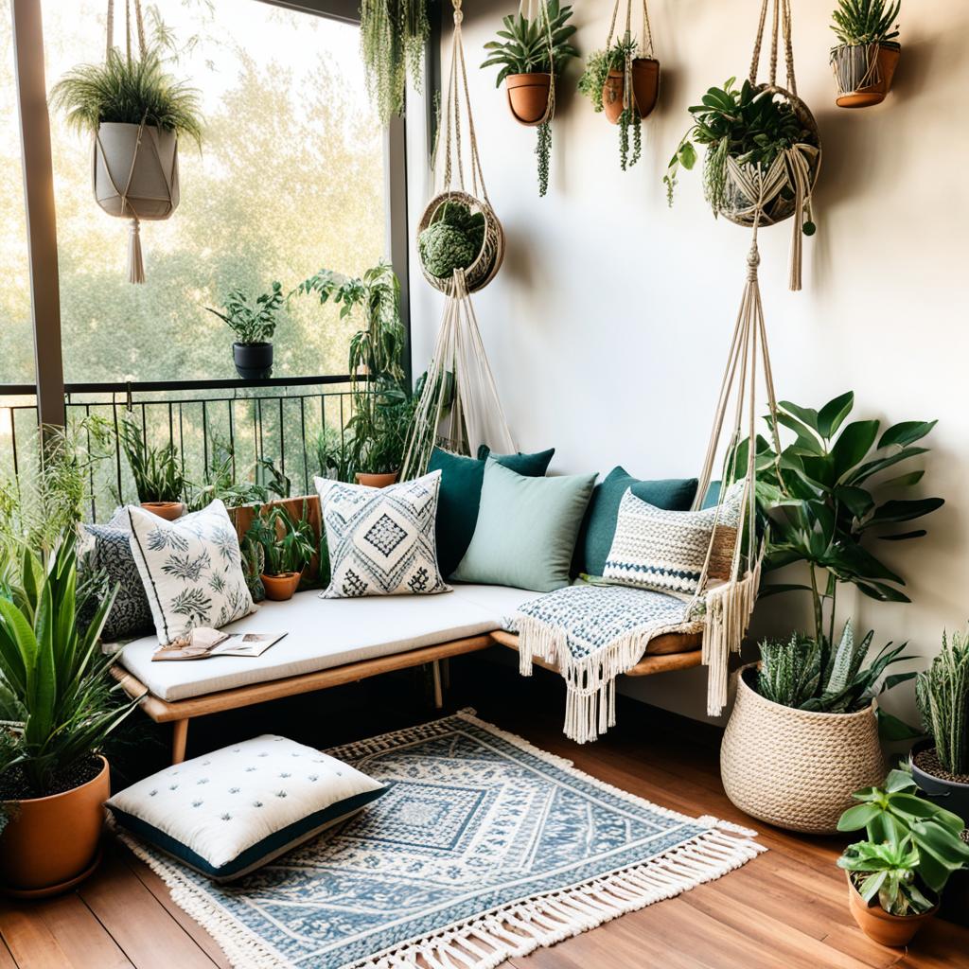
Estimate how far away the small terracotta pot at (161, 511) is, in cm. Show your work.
Endpoints: (140, 505), (185, 505)
True size ≈ 15.8 cm
Size in the image = 185 - 140 = 45 px
Focal length ≈ 950 px
Depth = focal length · true size / size in the image = 950 · 15.8 / 45 = 333.6 cm
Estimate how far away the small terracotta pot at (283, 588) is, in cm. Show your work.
Endpoints: (260, 577), (301, 577)
True size ≈ 14.6 cm
Size in the image = 301 - 260 = 41 px
Depth = focal length · true size / size in the image = 950 · 14.6 / 41 = 338.3 cm
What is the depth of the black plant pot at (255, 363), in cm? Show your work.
Endpoints: (233, 360), (273, 360)
True size ≈ 16.2 cm
Size in the image = 273 - 233 = 40 px
Depth = focal length · true size / size in the image = 950 · 16.2 / 40 = 384.8 cm
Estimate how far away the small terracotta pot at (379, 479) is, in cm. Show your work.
Endpoints: (355, 480), (397, 480)
True size ≈ 17.6 cm
Size in the image = 397 - 355 = 42 px
Depth = focal length · true size / size in the image = 950 · 17.6 / 42 = 398.1 cm
